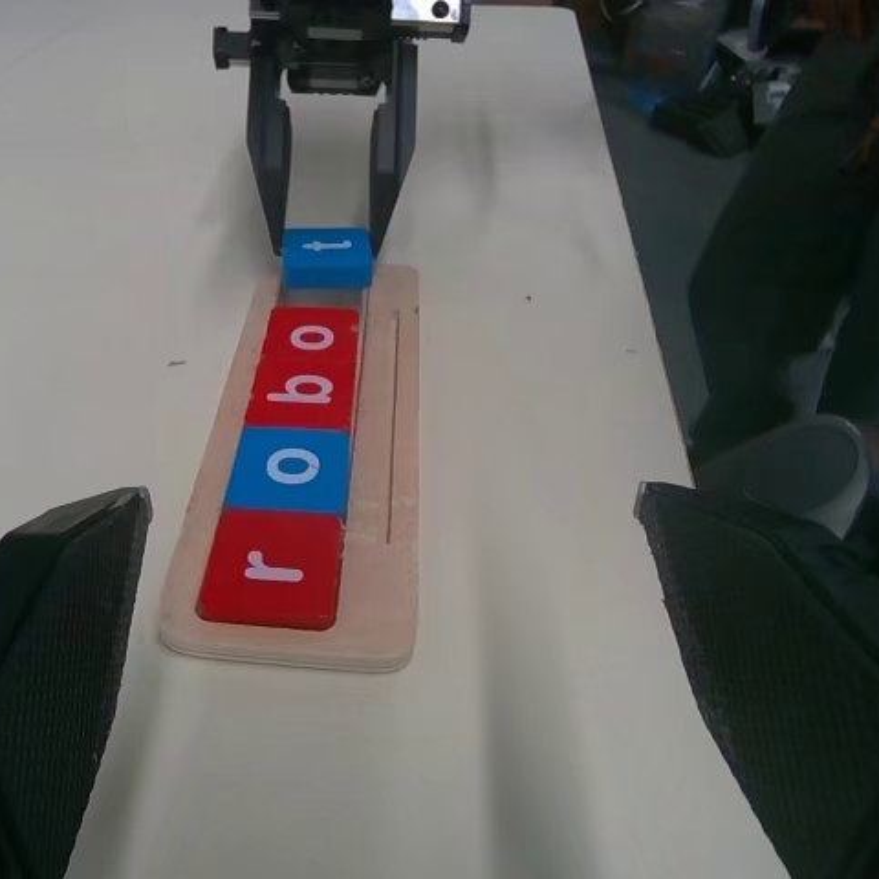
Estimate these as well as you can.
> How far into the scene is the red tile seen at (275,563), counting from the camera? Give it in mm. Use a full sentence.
The distance between the lens and the red tile seen at (275,563) is 180 mm.
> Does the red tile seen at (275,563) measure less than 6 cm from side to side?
yes
